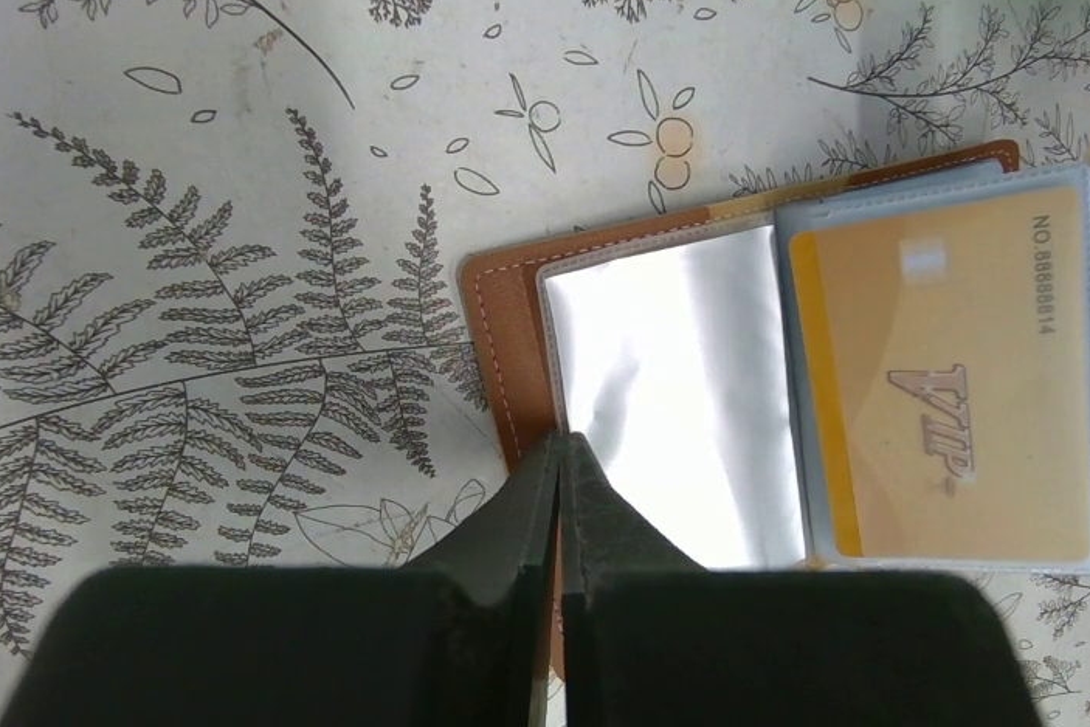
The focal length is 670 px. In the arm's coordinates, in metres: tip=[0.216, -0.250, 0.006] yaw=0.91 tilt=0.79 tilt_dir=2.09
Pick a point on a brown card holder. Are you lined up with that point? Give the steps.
Brown card holder: pixel (496, 276)
Going straight down, the gripper lands at: (552, 439)
Offset right in the image: about -0.013 m
Offset up in the image: about 0.038 m
Image right, in the arm's axes = (cos(yaw), sin(yaw)) = (cos(0.91), sin(0.91)) = (0.614, 0.790)
Image up, in the arm's axes = (-sin(yaw), cos(yaw)) = (-0.790, 0.614)
Move = offset right * image right + offset up * image up = -0.013 * (0.614, 0.790) + 0.038 * (-0.790, 0.614) = (-0.038, 0.013) m
Goal = tip + move = (0.216, -0.250) + (-0.038, 0.013) = (0.178, -0.237) m
Distance to move = sqrt((-0.038)^2 + 0.013^2) = 0.040 m
Lined up (within 0.02 m)? 0.040 >= 0.02, so no
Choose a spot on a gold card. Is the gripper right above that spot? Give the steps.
Gold card: pixel (938, 292)
Going straight down, the gripper lands at: (552, 439)
Offset right in the image: about 0.070 m
Offset up in the image: about 0.035 m
Image right, in the arm's axes = (cos(yaw), sin(yaw)) = (cos(0.91), sin(0.91)) = (0.614, 0.790)
Image up, in the arm's axes = (-sin(yaw), cos(yaw)) = (-0.790, 0.614)
Move = offset right * image right + offset up * image up = 0.070 * (0.614, 0.790) + 0.035 * (-0.790, 0.614) = (0.015, 0.077) m
Goal = tip + move = (0.216, -0.250) + (0.015, 0.077) = (0.231, -0.173) m
Distance to move = sqrt(0.015^2 + 0.077^2) = 0.078 m
Lined up (within 0.02 m)? 0.078 >= 0.02, so no
